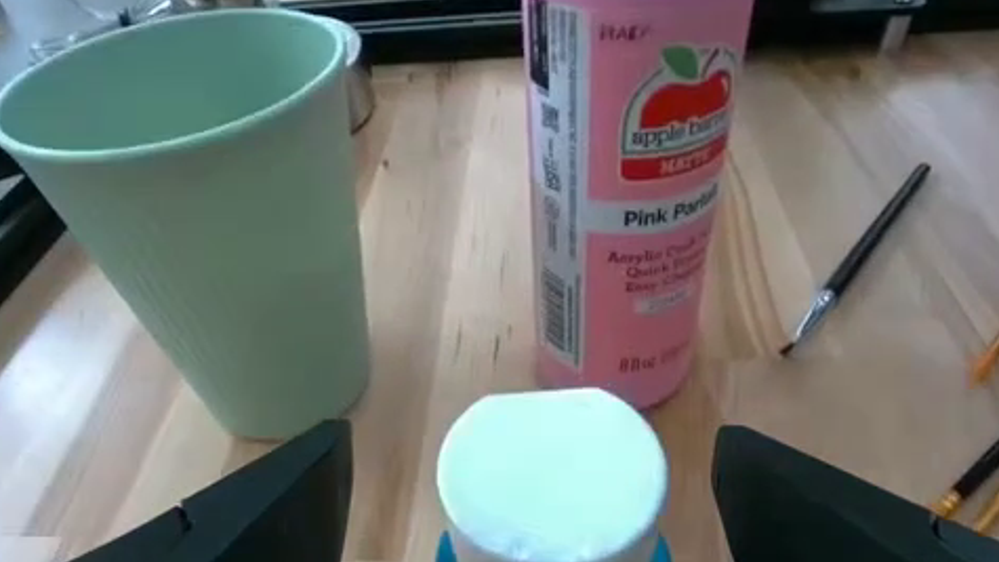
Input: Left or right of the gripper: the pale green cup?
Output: My answer: left.
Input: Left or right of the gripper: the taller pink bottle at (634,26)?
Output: My answer: right.
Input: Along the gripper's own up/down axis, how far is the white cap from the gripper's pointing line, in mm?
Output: 16 mm up.
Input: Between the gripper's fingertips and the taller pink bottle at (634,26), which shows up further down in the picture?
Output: In the picture, the gripper's fingertips appear further down.
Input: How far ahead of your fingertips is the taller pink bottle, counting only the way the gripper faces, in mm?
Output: Around 48 mm to go.
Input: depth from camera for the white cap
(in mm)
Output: 79 mm.
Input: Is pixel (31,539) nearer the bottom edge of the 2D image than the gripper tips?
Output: Yes.
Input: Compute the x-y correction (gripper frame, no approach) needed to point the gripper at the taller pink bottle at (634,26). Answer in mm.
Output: It's 20 mm right and 69 mm up in the gripper's frame.
